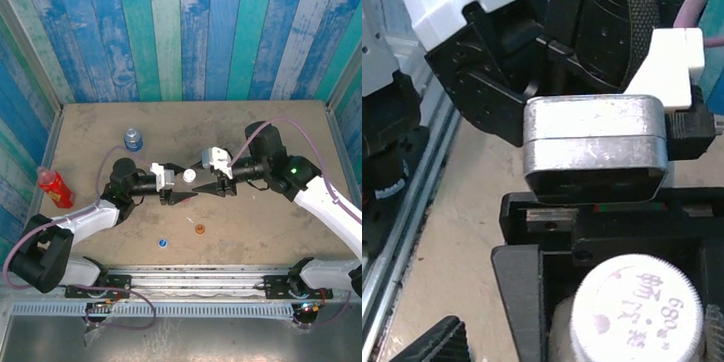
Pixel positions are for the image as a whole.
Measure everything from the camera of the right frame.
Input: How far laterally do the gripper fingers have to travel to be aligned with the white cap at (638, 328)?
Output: Right 1.2 centimeters
